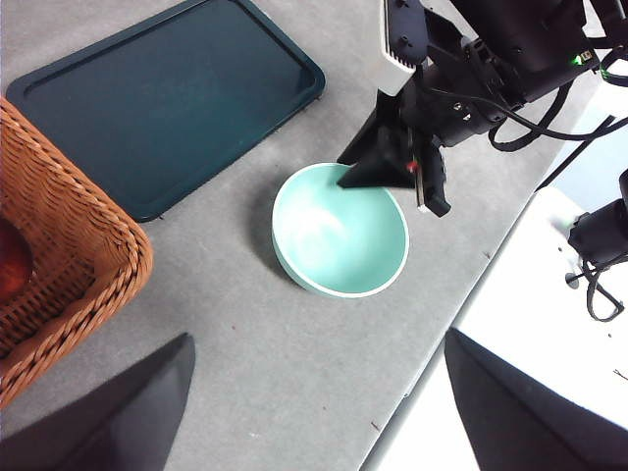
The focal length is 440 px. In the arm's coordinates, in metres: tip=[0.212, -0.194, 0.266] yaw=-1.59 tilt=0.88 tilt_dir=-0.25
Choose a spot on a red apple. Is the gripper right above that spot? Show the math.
Red apple: pixel (16, 257)
Where the gripper would land: (234, 424)
Error right in the picture ~ -0.151 m
Error up in the picture ~ 0.088 m
Picture right, in the arm's axes = (cos(yaw), sin(yaw)) = (cos(-1.59), sin(-1.59)) = (-0.019, -1.000)
Picture up, in the arm's axes = (-sin(yaw), cos(yaw)) = (1.000, -0.019)
Move = error right * picture right + error up * picture up = -0.151 * (-0.019, -1.000) + 0.088 * (1.000, -0.019) = (0.091, 0.149) m
Goal = tip + move = (0.212, -0.194) + (0.091, 0.149) = (0.303, -0.045) m
Length of the move = sqrt(0.091**2 + 0.149**2) = 0.175 m
Lined up (within 0.02 m)? 0.175 >= 0.02, so no
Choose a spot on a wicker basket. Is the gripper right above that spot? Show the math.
Wicker basket: pixel (92, 254)
Where the gripper would land: (234, 424)
Error right in the picture ~ -0.114 m
Error up in the picture ~ 0.107 m
Picture right, in the arm's axes = (cos(yaw), sin(yaw)) = (cos(-1.59), sin(-1.59)) = (-0.019, -1.000)
Picture up, in the arm's axes = (-sin(yaw), cos(yaw)) = (1.000, -0.019)
Move = error right * picture right + error up * picture up = -0.114 * (-0.019, -1.000) + 0.107 * (1.000, -0.019) = (0.109, 0.112) m
Goal = tip + move = (0.212, -0.194) + (0.109, 0.112) = (0.321, -0.082) m
Length of the move = sqrt(0.109**2 + 0.112**2) = 0.156 m
Lined up (within 0.02 m)? 0.156 >= 0.02, so no
